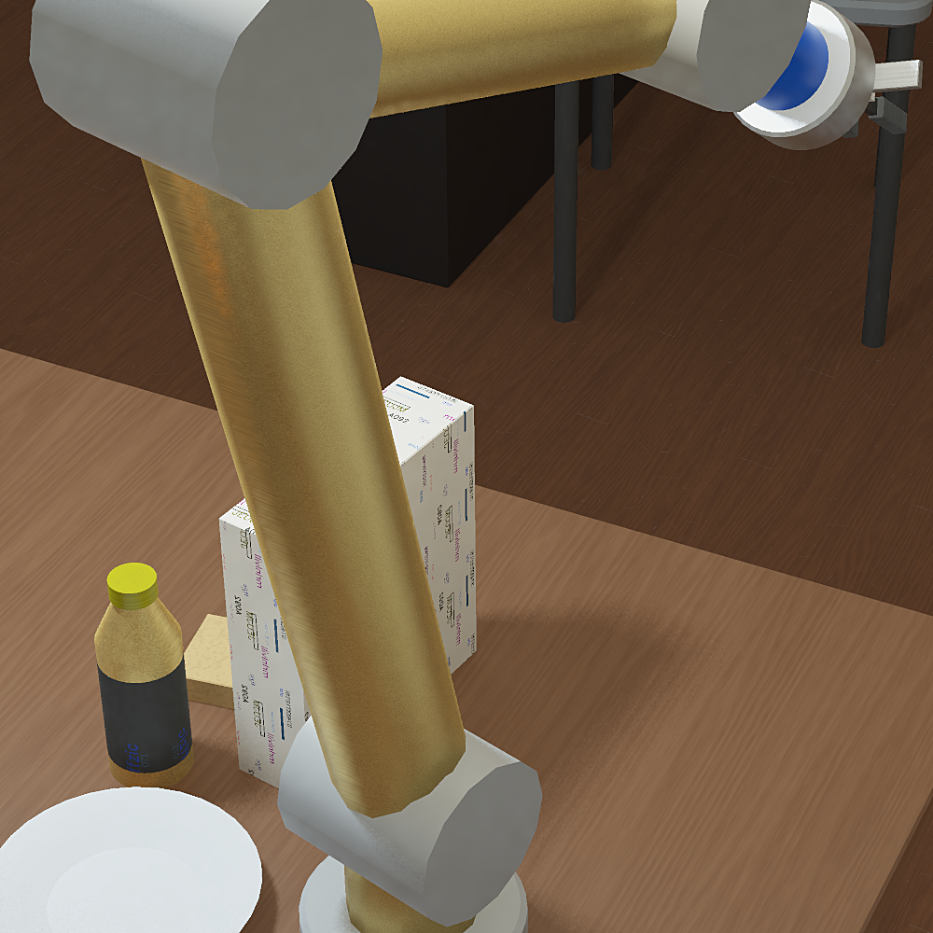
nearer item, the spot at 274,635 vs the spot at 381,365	the spot at 274,635
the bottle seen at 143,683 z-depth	5 ft
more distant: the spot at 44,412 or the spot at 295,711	the spot at 44,412
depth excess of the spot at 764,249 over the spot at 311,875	6 ft
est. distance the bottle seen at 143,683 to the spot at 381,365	5 ft
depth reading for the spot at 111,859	5 ft
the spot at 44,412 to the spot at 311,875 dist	2 ft
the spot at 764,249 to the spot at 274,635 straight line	6 ft
